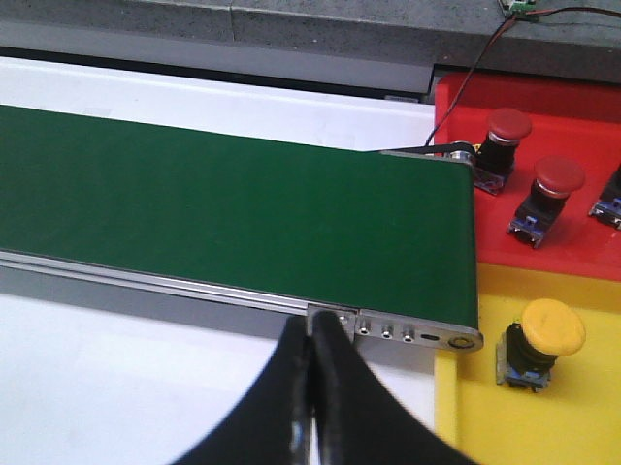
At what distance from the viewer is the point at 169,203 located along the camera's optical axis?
366mm

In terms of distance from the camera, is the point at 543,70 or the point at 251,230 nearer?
the point at 251,230

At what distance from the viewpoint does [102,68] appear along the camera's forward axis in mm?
605

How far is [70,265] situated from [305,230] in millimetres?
166

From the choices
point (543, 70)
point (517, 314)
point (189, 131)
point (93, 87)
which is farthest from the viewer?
point (93, 87)

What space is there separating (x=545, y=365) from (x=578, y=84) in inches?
12.97

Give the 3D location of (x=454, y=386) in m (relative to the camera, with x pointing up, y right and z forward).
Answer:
(-0.109, 0.097, 0.318)

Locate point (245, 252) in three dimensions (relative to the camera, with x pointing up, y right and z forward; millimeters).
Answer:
(-22, -43, 337)

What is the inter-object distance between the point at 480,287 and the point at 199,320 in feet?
0.751

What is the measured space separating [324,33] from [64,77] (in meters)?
0.326

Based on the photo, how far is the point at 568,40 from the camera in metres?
0.464

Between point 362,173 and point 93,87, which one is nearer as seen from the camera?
point 362,173

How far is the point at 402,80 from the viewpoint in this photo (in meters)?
0.545

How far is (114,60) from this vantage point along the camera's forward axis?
599 millimetres

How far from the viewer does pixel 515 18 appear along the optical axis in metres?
0.481

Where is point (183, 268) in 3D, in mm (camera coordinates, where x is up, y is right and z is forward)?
(-33, -85, 329)

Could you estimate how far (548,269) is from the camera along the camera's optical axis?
1.221 ft

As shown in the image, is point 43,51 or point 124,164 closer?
point 124,164

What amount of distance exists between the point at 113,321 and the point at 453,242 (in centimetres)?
27.0

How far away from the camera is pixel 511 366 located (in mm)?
328

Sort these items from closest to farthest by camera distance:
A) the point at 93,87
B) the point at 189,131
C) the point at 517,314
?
the point at 517,314 → the point at 189,131 → the point at 93,87

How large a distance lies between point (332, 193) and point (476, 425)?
19.3 cm

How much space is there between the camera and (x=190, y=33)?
0.530 m
